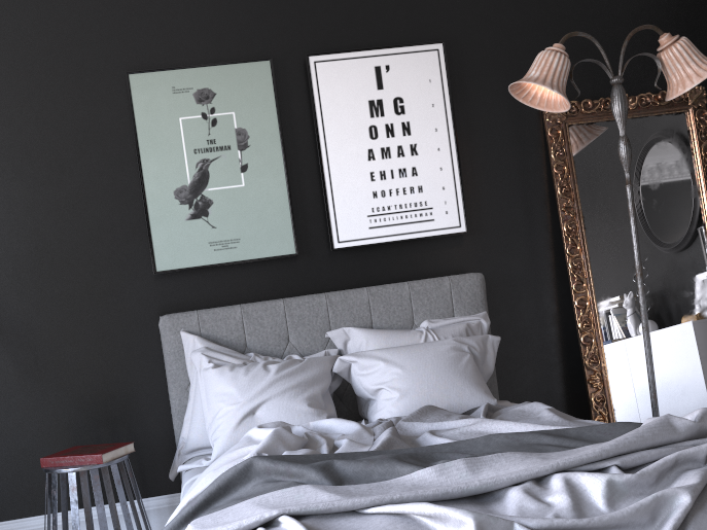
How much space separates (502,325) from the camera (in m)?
5.24

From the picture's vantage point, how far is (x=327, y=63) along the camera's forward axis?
5061 mm

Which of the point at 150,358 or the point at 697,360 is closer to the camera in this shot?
the point at 150,358

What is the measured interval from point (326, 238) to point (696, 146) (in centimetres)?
222

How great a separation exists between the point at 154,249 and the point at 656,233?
9.30 ft

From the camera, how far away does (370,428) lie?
12.3 feet

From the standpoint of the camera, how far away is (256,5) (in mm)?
5048

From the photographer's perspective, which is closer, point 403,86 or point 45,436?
point 45,436

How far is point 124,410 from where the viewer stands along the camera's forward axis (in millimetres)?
4815

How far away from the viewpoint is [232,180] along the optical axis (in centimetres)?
493

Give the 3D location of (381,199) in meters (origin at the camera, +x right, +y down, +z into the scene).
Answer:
(0.15, -0.36, 5.09)

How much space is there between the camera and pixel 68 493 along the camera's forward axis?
4739 millimetres

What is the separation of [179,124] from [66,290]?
3.52 feet

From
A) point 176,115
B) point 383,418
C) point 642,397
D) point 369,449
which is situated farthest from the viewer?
point 642,397

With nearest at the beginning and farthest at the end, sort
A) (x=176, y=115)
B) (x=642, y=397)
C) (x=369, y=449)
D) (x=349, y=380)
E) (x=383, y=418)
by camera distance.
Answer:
(x=369, y=449) → (x=383, y=418) → (x=349, y=380) → (x=176, y=115) → (x=642, y=397)

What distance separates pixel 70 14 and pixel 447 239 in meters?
2.36

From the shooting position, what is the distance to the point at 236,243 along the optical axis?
4919 mm

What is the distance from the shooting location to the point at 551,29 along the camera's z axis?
5.37m

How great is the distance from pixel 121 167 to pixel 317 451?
2236 mm

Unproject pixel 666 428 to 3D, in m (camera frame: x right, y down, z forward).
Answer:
(0.98, 0.52, 2.90)

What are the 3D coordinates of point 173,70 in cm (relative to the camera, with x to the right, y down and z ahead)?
(-96, -103, 490)

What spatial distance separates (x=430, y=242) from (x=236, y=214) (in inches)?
43.5
